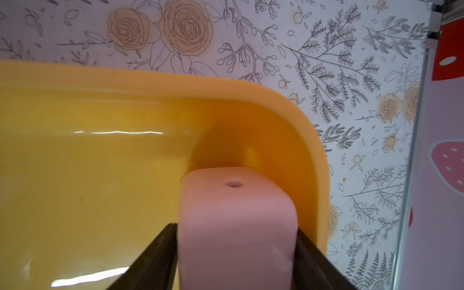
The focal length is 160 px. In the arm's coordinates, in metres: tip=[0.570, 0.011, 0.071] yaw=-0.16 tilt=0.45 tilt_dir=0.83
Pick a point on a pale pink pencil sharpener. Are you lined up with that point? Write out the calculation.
Pale pink pencil sharpener: pixel (235, 221)
Going straight down, the gripper lands at: (230, 235)
Gap right in the picture ≈ -0.005 m (measured parallel to the ground, though from here the point appears right of the landing spot)
Gap up in the picture ≈ 0.023 m
Picture right, in the arm's axes = (cos(yaw), sin(yaw)) = (cos(-0.16), sin(-0.16)) = (0.987, -0.159)
Picture up, in the arm's axes = (-sin(yaw), cos(yaw)) = (0.159, 0.987)
Move = gap right × picture right + gap up × picture up = -0.005 × (0.987, -0.159) + 0.023 × (0.159, 0.987) = (-0.001, 0.023) m
Goal = tip + move = (0.570, 0.011) + (-0.001, 0.023) = (0.569, 0.034) m
Length of the move = √((-0.001)² + 0.023²) = 0.023 m
Lined up (within 0.02 m)? 0.023 ≥ 0.02, so no
